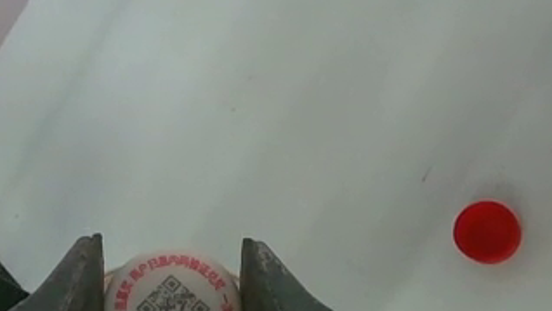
Q: Would shoving the loose red cap seen at (486, 231) rightward bring it closer to the middle of the picture?
a) yes
b) no
A: b
Q: Which way should the camera turn, left or right, for the loose red cap seen at (486, 231) to leave the frame before whatever is at the centre of the current view does?
a) left
b) right
A: a
